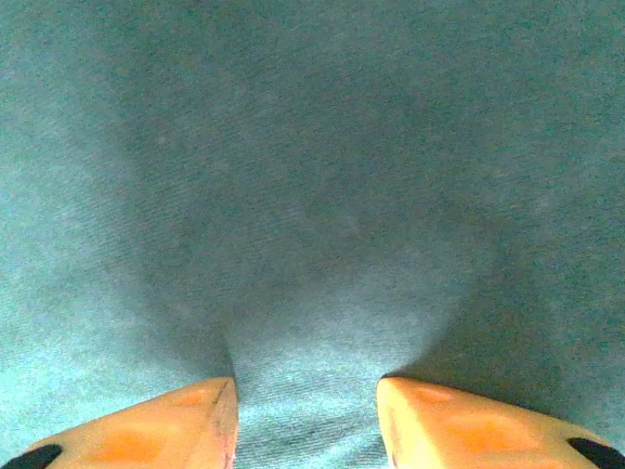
Please give distance of the point at [120, 50] from the point at [77, 139]. Give it in cm. A rough figure will do. Just the number.
2
The point at [77, 139] — depth, in cm? A rough figure will do. Just the number.
7
What's the range from the camera to the point at [144, 200], in cm? A rough figure will do. Just the number.
8
What depth does the camera see the point at [120, 50] at, in cm? A rough figure will do. Just the number.
6
which one closer to camera, the point at [348, 180] or the point at [39, 322]?
point at [348, 180]
What's the camera depth reading for the point at [210, 331], in cm? A rough figure will do. Just the number.
9
How far is the point at [210, 331] from the point at [144, 200], in cm? A rough figure will do. Just the number.
3
The point at [158, 325] — depth, in cm? A rough figure will do. Just the number.
9
